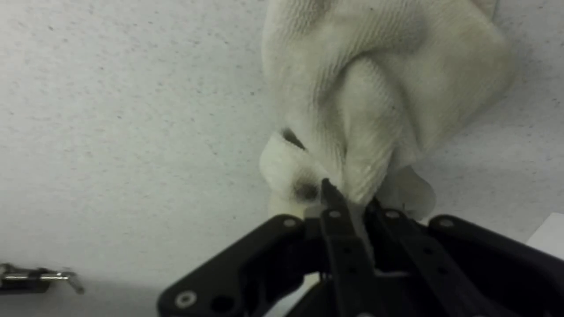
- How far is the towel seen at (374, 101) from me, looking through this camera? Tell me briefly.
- Approximately 15.1cm.
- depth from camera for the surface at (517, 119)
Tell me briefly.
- That's 21.4cm.
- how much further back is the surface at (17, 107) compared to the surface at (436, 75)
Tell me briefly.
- Estimated 7.7cm.
